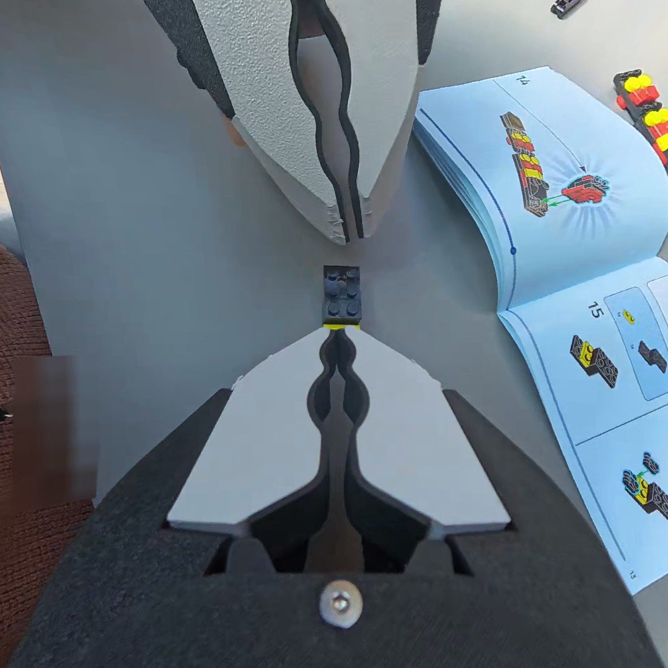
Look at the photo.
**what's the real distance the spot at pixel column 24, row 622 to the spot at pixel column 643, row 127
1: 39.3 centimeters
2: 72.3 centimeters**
1: 39.3 centimeters

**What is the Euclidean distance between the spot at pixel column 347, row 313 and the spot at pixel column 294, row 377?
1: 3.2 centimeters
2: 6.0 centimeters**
2: 6.0 centimeters

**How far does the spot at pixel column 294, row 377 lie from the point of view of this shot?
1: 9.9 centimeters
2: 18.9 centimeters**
1: 9.9 centimeters

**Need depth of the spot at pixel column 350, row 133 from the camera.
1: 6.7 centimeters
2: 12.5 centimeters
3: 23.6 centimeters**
2: 12.5 centimeters

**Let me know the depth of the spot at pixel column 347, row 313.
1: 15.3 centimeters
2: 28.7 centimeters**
1: 15.3 centimeters

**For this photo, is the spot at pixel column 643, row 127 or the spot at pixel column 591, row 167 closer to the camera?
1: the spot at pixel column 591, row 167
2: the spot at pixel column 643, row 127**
1: the spot at pixel column 591, row 167

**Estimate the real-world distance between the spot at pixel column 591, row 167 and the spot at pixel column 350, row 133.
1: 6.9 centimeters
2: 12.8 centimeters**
2: 12.8 centimeters

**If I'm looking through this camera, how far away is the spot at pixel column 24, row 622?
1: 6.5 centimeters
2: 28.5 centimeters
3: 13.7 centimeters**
3: 13.7 centimeters

